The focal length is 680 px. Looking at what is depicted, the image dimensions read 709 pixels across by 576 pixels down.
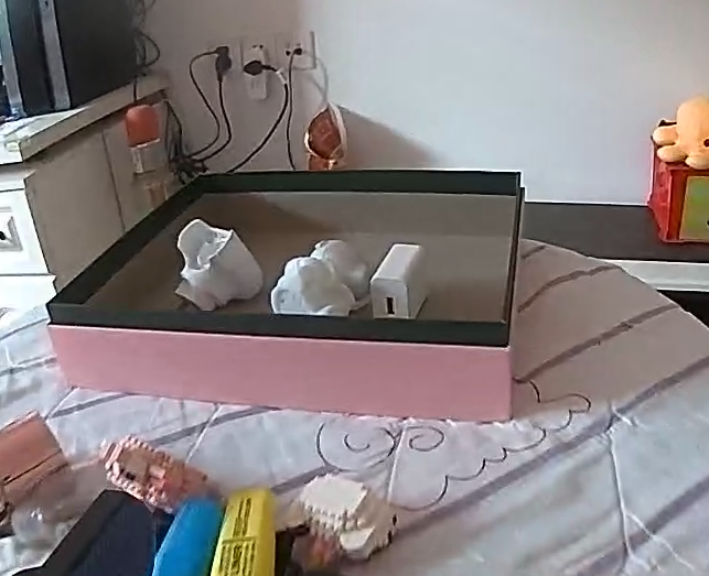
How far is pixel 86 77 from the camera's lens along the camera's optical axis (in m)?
1.274

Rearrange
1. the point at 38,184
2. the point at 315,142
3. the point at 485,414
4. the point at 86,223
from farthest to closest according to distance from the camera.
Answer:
the point at 315,142 → the point at 86,223 → the point at 38,184 → the point at 485,414

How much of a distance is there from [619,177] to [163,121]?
1.040 meters

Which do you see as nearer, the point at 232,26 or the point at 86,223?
the point at 86,223

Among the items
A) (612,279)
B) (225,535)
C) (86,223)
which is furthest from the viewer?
(86,223)

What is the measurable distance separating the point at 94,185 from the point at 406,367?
3.641 ft

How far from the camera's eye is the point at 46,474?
0.995 ft

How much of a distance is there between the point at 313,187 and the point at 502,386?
284mm

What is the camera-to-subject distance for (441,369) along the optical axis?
1.109 feet

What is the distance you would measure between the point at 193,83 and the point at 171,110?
92 millimetres

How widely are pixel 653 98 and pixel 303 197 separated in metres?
1.021

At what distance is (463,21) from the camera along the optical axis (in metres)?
1.310

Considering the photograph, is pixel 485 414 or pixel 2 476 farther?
pixel 485 414

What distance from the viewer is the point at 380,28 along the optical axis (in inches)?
53.47

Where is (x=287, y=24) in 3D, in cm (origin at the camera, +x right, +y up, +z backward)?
(-15.6, 57.1, -140.1)

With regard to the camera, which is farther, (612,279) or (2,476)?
(612,279)

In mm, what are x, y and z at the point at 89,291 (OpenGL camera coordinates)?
(-179, -1, -434)

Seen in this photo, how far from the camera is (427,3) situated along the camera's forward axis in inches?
51.68

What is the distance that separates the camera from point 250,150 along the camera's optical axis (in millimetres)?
1535

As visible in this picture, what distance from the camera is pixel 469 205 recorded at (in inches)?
21.01

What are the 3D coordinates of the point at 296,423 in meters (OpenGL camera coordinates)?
(-0.032, -0.072, -0.361)

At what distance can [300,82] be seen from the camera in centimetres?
144.9

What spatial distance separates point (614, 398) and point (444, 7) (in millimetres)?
1155
